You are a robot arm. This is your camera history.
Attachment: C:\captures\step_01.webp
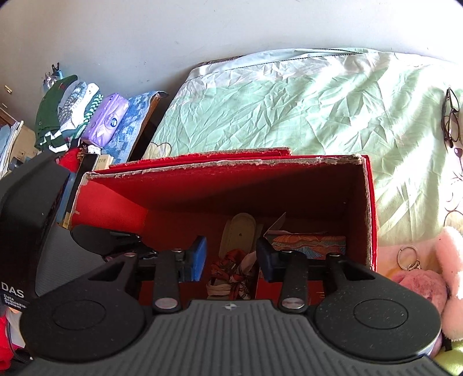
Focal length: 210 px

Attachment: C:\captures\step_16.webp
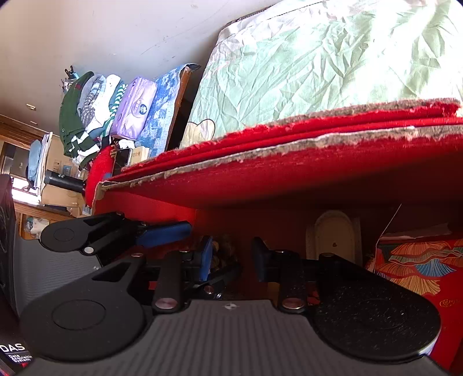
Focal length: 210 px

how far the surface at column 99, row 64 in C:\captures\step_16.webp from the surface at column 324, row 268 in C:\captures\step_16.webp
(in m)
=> It's about 0.84 metres.
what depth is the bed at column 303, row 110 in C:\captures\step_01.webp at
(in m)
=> 0.31 metres or so.
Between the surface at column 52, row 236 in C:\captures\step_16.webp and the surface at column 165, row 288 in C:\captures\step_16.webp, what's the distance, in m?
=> Best guess: 0.13 metres.
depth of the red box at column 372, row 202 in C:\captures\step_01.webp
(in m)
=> It's 0.11 metres away.
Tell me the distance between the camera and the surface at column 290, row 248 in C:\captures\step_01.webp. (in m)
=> It's about 0.19 metres away.
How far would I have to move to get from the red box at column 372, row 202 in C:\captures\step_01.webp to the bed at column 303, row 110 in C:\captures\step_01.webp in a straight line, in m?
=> Close to 0.24 metres.
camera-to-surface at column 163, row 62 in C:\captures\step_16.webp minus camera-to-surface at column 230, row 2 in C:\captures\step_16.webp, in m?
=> 0.23 metres more distance.
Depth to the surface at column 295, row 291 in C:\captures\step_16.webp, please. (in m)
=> It's about 0.06 metres away.
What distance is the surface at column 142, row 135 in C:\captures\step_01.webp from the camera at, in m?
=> Maybe 0.55 metres.
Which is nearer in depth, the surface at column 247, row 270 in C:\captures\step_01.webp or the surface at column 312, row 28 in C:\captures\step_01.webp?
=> I'd say the surface at column 247, row 270 in C:\captures\step_01.webp.
